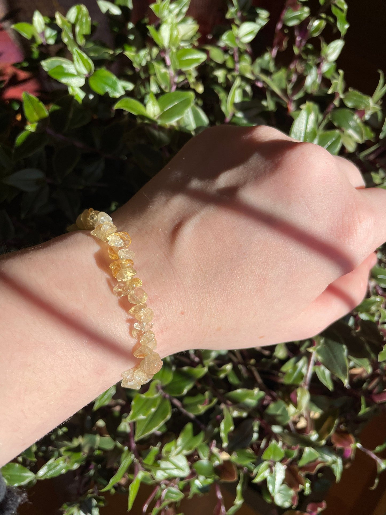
Q: Which is nearer to us in this shot, the bracelet at column 128, row 290 or the green leaf at column 334, row 358?
A: the bracelet
Q: How wide is the green leaf at column 334, row 358 where the fingers would close on it, in mm?
A: about 11 millimetres
Q: I'm curious how long the bracelet at column 128, row 290 is. Measure in mm.
A: about 60 millimetres
Q: How far is the green leaf at column 334, row 358 to the bracelet at column 128, row 290, in mm?
A: about 95 millimetres
